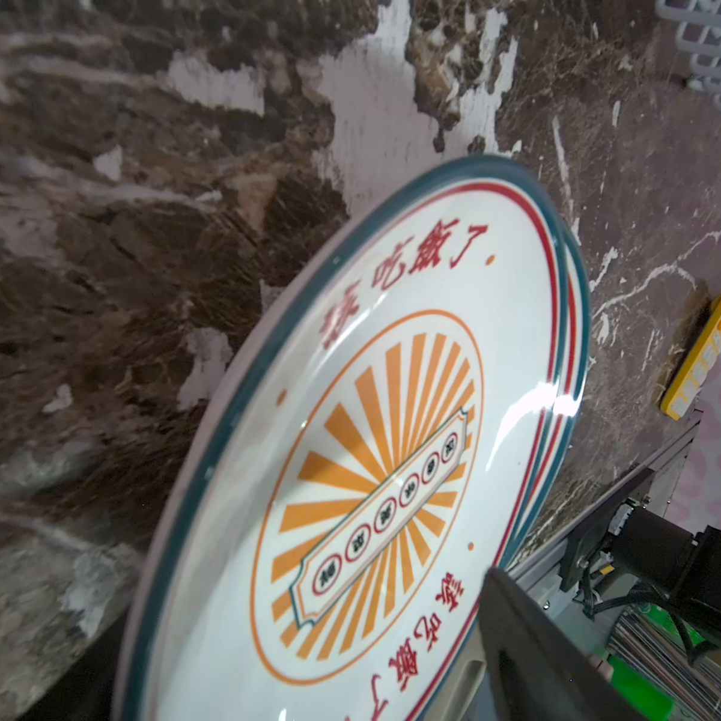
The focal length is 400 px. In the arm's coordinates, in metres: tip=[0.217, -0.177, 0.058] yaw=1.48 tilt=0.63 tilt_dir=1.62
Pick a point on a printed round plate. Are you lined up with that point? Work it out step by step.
Printed round plate: pixel (362, 484)
Spot straight below the gripper: (289, 547)
Offset right in the image ≈ 0.029 m
Offset up in the image ≈ 0.003 m
Image right, in the arm's axes = (cos(yaw), sin(yaw)) = (cos(1.48), sin(1.48)) = (0.091, 0.996)
Image up, in the arm's axes = (-sin(yaw), cos(yaw)) = (-0.996, 0.091)
Move = offset right × image right + offset up × image up = 0.029 × (0.091, 0.996) + 0.003 × (-0.996, 0.091) = (0.000, 0.029) m
Target = tip + move = (0.217, -0.177) + (0.000, 0.029) = (0.217, -0.148) m
Length of the move = √(0.000² + 0.029²) = 0.029 m
Lined up (within 0.02 m)? 0.029 ≥ 0.02, so no
